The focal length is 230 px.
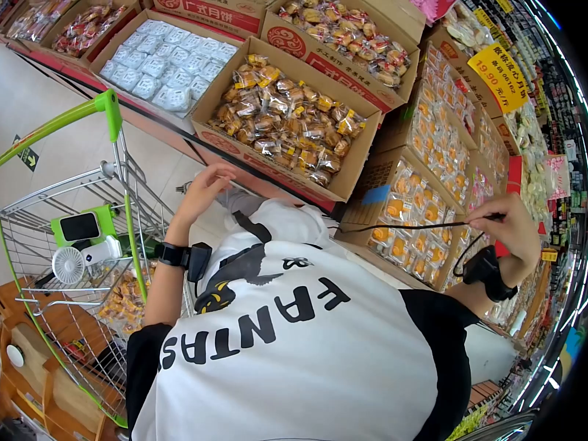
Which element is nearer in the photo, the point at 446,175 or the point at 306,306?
the point at 306,306

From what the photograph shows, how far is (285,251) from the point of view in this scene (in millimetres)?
289

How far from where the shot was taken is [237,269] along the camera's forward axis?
29.7cm

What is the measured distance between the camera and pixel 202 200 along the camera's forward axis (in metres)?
0.356

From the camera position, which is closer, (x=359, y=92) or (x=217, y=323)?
(x=217, y=323)

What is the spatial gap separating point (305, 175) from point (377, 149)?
0.875ft

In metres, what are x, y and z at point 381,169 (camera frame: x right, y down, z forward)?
(0.244, -0.135, 0.579)

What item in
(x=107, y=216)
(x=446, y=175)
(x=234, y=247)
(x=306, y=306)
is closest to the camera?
(x=306, y=306)

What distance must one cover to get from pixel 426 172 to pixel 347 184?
272mm

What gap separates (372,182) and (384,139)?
17.4cm

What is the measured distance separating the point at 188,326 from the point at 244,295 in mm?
74

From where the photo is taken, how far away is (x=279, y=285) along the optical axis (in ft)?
0.691

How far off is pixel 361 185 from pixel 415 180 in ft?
0.553

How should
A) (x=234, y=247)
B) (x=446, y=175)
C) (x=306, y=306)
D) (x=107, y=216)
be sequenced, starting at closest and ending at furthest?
(x=306, y=306) < (x=234, y=247) < (x=107, y=216) < (x=446, y=175)

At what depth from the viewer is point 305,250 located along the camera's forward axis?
29.1 centimetres

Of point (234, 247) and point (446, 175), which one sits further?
point (446, 175)

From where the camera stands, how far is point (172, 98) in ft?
1.366

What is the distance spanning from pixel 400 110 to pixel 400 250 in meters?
0.434

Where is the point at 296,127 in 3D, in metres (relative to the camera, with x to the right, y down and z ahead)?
(0.010, -0.238, 0.546)

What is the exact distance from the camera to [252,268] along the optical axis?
0.280m

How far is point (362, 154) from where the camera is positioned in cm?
51.9

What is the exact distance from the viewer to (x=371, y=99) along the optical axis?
19.16 inches

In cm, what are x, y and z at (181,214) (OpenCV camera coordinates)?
(-18.6, -0.9, 34.0)
